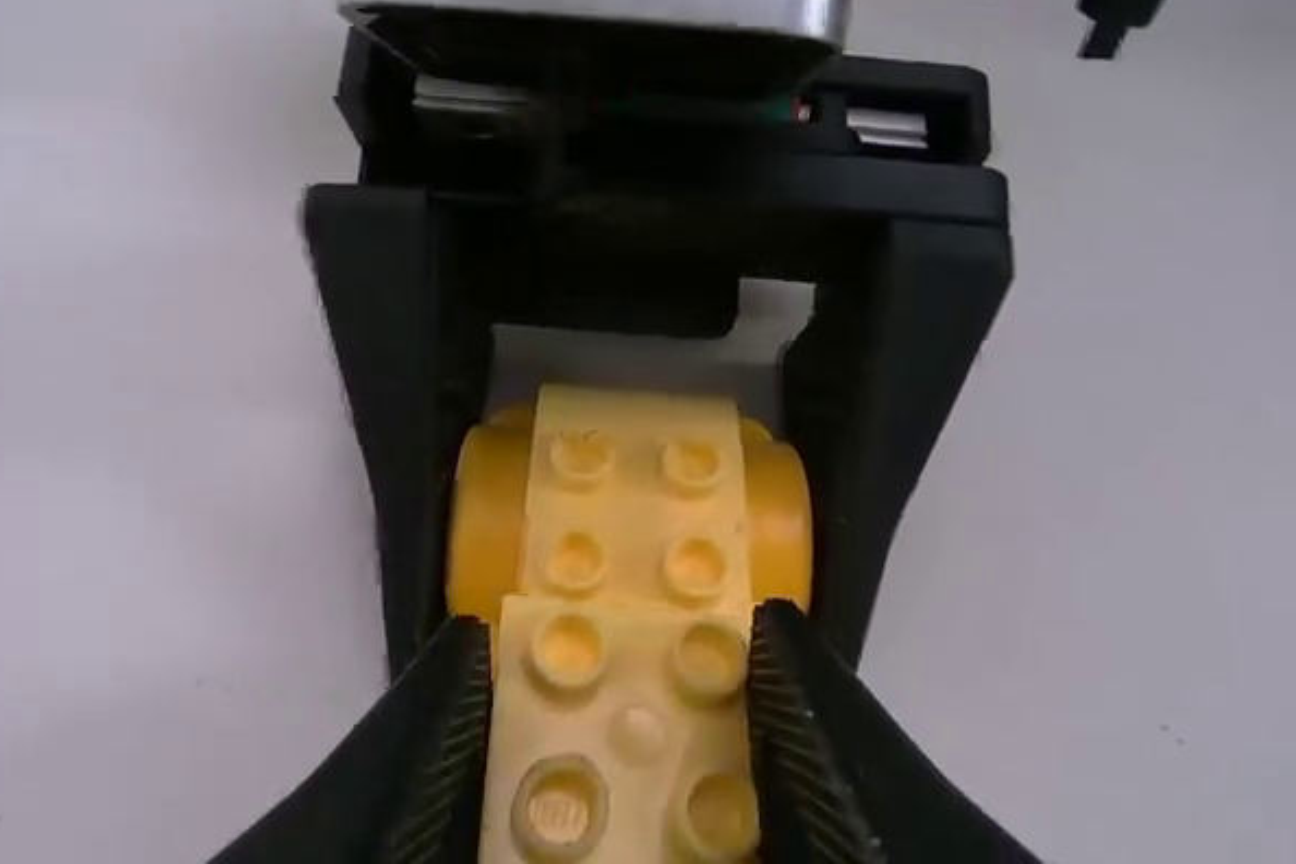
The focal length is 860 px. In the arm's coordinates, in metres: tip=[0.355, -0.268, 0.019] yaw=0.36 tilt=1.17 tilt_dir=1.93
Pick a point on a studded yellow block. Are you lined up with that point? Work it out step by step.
Studded yellow block: pixel (636, 725)
Spot straight below the gripper: (620, 685)
Gap right in the picture ≈ 0.001 m
Gap up in the picture ≈ -0.005 m
Picture right, in the arm's axes = (cos(yaw), sin(yaw)) = (cos(0.36), sin(0.36)) = (0.936, 0.352)
Picture up, in the arm's axes = (-sin(yaw), cos(yaw)) = (-0.352, 0.936)
Move = gap right × picture right + gap up × picture up = 0.001 × (0.936, 0.352) + (-0.005) × (-0.352, 0.936) = (0.003, -0.004) m
Goal = tip + move = (0.355, -0.268) + (0.003, -0.004) = (0.358, -0.272) m
Length of the move = √(0.003² + (-0.004)²) = 0.005 m
Lined up (within 0.02 m)? 0.005 < 0.02, so yes
